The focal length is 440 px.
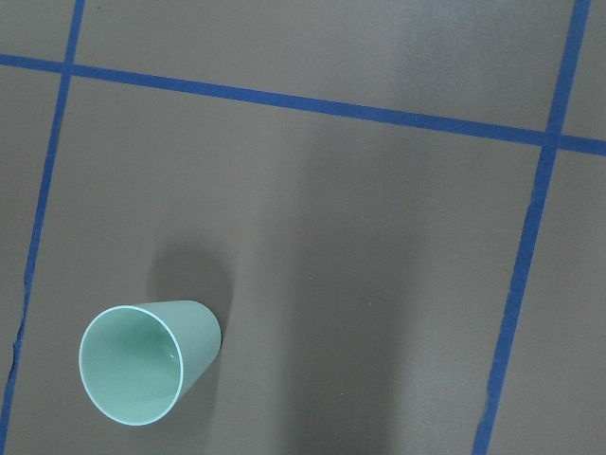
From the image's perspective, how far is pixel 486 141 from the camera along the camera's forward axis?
12.36 inches

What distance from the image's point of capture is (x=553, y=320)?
0.998 feet

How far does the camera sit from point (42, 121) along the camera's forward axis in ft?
1.308

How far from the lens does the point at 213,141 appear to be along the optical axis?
0.361 m

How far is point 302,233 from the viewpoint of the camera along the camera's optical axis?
0.344 meters

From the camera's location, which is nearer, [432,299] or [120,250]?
[432,299]

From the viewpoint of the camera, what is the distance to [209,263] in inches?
14.24

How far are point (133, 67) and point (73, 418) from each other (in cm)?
31.6

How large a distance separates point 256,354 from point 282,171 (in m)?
0.149

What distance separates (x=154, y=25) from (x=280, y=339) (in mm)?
285

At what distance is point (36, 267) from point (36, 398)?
120 mm

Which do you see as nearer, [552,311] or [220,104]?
[552,311]

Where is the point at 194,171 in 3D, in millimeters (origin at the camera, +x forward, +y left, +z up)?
(365, 91, 46)

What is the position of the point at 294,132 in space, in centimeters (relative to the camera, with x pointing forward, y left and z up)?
(34.6, 0.7, 7.4)

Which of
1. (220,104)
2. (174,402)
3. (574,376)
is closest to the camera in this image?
(174,402)

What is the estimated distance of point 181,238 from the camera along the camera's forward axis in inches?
14.47

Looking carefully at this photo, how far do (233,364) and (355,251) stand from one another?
13.7 cm

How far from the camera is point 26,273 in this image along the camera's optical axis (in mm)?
403

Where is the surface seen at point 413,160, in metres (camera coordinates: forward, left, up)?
(0.325, -0.082, 0.048)

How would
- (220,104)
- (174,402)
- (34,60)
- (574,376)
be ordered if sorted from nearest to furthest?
(174,402)
(574,376)
(220,104)
(34,60)

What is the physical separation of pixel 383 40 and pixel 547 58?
116 millimetres

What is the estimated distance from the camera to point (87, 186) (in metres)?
0.388

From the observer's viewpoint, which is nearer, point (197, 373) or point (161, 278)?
point (197, 373)
